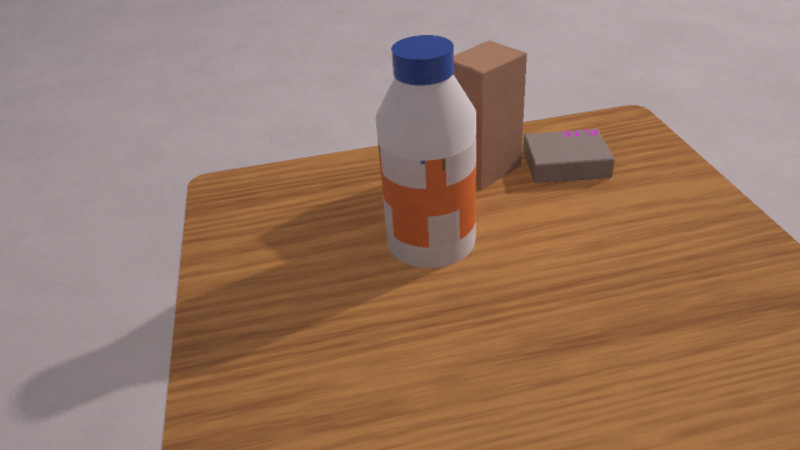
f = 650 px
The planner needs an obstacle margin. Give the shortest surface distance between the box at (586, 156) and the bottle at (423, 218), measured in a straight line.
6cm

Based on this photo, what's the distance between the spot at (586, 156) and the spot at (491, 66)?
9cm

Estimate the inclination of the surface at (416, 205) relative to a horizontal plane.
90 degrees

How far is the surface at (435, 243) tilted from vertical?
1 degree

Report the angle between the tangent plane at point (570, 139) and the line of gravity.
90 degrees

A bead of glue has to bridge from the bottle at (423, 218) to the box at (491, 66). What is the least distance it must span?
3cm

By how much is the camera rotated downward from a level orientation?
37 degrees

